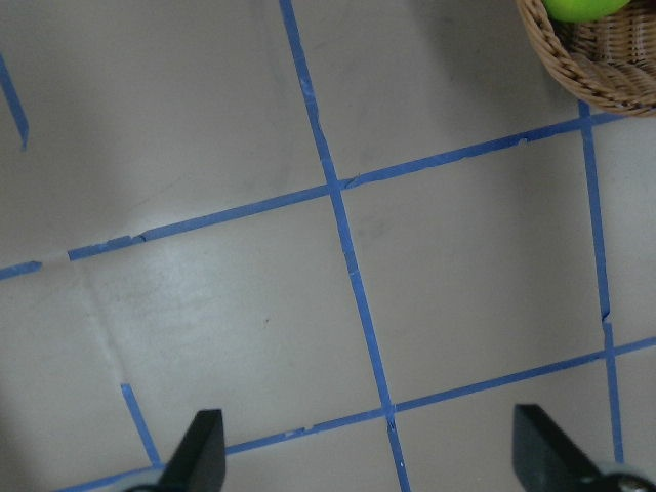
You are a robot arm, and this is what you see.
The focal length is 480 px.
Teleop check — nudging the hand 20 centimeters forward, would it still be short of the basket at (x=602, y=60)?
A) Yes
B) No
A)

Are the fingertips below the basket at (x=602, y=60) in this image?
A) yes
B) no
A)

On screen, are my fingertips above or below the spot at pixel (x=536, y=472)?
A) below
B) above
B)

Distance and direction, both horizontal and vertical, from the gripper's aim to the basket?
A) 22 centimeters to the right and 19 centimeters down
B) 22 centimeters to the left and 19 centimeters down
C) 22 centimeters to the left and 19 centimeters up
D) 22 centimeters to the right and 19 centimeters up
D)

